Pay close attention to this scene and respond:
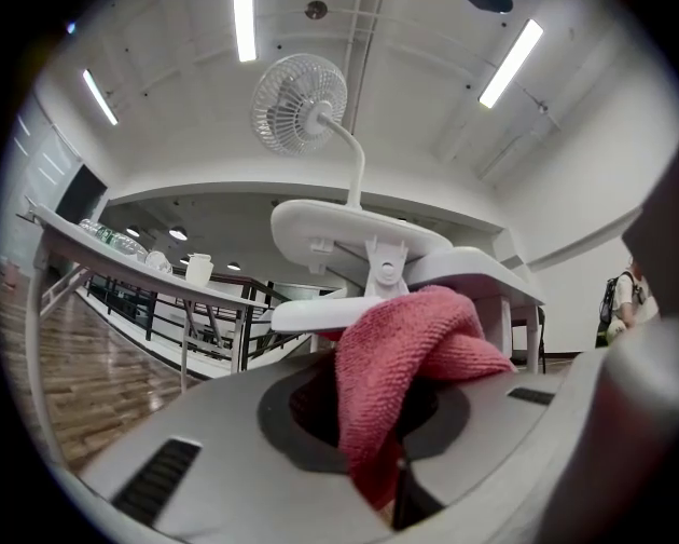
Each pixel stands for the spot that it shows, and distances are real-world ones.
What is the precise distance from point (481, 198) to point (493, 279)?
10.027ft

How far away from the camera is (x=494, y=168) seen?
5.554ft

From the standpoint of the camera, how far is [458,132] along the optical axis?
4.795 ft

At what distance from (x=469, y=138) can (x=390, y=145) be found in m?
1.27

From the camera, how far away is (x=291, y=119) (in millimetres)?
140

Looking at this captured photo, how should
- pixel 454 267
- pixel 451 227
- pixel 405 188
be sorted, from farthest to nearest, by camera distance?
pixel 451 227
pixel 405 188
pixel 454 267

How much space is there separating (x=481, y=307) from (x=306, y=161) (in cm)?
228.5

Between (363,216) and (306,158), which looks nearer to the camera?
(363,216)

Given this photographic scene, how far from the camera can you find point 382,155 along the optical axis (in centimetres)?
192.2

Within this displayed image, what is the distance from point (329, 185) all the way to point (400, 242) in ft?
6.19

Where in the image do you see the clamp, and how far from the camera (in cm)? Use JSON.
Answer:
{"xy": [369, 244], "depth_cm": 8.4}

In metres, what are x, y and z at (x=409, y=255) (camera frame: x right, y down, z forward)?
(0.041, -0.010, 0.090)

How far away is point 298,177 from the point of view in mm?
1709

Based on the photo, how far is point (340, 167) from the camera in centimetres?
179.8

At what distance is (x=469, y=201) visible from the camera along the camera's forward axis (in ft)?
5.99

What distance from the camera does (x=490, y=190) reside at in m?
1.98

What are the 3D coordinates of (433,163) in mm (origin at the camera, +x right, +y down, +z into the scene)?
(1448, -1706, 1980)

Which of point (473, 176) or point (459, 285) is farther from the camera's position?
point (473, 176)
